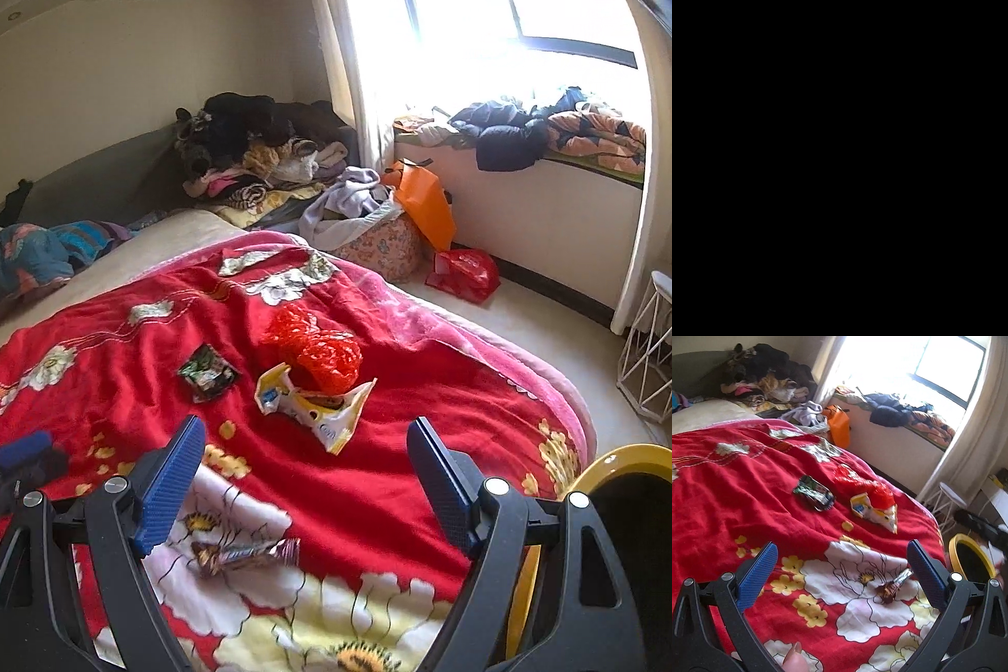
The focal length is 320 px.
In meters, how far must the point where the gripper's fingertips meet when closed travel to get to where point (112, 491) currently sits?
0.082

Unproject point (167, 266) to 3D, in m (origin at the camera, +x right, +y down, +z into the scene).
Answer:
(-0.421, -0.180, 0.707)

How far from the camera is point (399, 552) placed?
0.178m

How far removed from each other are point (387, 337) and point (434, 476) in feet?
0.836

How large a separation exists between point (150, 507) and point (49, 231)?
5.083 ft

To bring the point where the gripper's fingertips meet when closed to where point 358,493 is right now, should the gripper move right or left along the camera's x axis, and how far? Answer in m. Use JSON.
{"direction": "right", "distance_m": 0.029}

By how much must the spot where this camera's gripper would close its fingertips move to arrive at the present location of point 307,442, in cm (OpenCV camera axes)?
(-1.3, 5.5, 13.7)

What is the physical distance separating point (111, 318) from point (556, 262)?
5.503 ft

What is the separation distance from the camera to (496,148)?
1.127 metres

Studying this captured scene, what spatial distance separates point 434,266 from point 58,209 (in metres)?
2.303

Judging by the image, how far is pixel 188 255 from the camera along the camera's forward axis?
73.6 centimetres

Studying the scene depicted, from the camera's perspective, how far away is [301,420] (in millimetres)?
277

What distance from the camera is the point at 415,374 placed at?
0.315m

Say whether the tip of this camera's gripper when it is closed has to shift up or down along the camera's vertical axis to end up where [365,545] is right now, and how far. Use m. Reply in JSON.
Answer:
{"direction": "down", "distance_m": 0.106}

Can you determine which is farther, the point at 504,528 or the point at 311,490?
the point at 311,490

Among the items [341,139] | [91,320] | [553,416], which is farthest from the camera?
[341,139]

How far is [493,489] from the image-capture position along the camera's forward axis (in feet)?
0.244

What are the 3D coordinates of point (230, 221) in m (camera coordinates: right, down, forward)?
(-0.537, -0.599, 1.500)

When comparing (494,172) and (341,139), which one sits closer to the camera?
(494,172)

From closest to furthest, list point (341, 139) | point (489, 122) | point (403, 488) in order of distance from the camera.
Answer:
point (403, 488) → point (489, 122) → point (341, 139)

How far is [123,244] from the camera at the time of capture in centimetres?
127.5

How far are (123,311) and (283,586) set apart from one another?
59.8cm

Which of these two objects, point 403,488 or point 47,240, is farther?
point 47,240

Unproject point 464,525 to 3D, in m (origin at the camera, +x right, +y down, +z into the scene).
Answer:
(0.037, 0.051, 0.071)

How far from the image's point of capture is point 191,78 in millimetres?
1612

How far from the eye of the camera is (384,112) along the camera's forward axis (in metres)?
1.519

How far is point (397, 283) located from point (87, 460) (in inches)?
58.58
